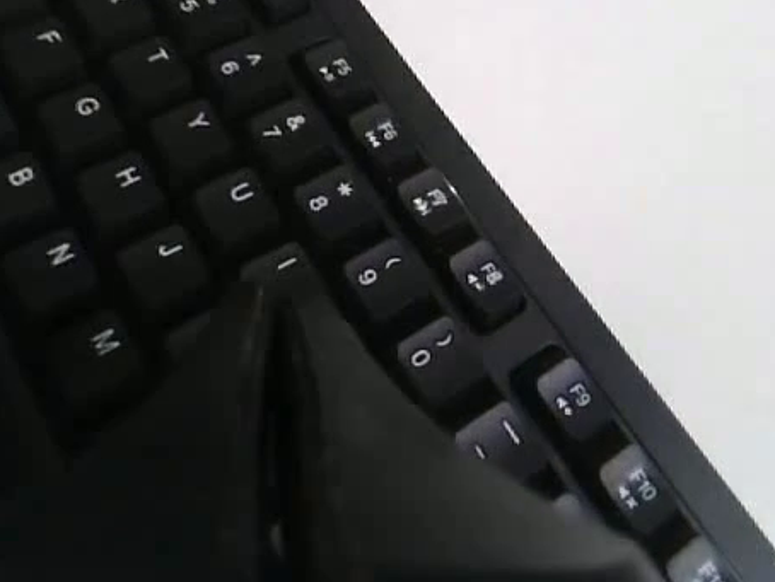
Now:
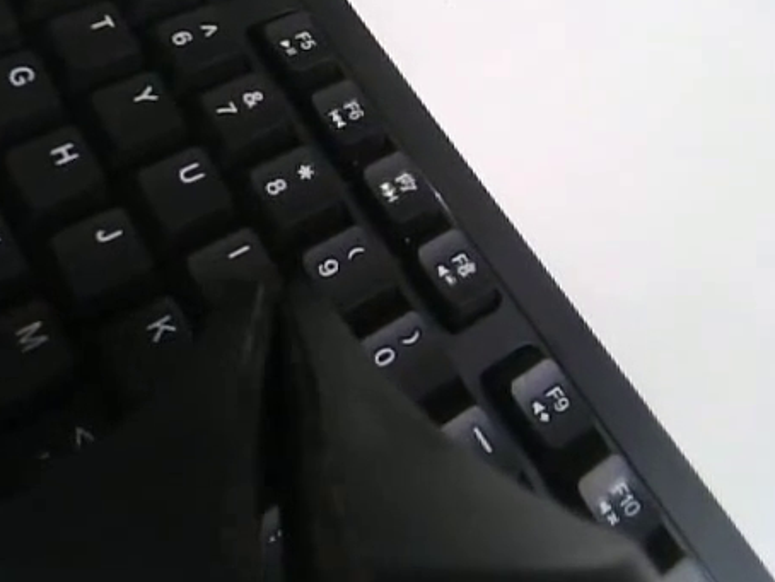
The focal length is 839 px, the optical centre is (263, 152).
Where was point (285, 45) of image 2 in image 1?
[324, 71]
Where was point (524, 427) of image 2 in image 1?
[550, 421]
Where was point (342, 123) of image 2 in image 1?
[377, 143]
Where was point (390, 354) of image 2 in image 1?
[425, 355]
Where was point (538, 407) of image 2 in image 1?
[562, 402]
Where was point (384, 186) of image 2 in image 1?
[417, 201]
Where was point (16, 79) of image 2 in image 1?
[83, 109]
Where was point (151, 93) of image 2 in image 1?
[203, 118]
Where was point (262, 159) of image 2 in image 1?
[305, 178]
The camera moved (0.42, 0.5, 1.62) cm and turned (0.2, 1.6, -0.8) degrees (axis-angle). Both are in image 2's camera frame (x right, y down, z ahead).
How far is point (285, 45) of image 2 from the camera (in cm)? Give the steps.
Same point in image 1: (324, 71)
Lens distortion: small
Corrected for the turn = (324, 71) rotated by (-0.2, -1.6, 0.8) degrees = (302, 75)
Parallax in y = 75 − 45 = 30 px
Pixels from centre = 75 − 152 = -77 px
Depth = (focal length × move down − pixels from centre × move ahead) ÷ parallax = (839 × 0.5 − (-77) × 1.62) ÷ 30 = (419.5 − (-124.74)) ÷ 30 = 544.24 ÷ 30 = 18.1 cm
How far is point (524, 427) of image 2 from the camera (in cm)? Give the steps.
Same point in image 1: (550, 421)
Lens distortion: small
Corrected for the turn = (550, 421) rotated by (-0.2, -1.6, 0.8) degrees = (521, 426)
Parallax in x = 521 − 524 = -3 px, too small to triangulate
Depth by eye ≈ 14.7 cm
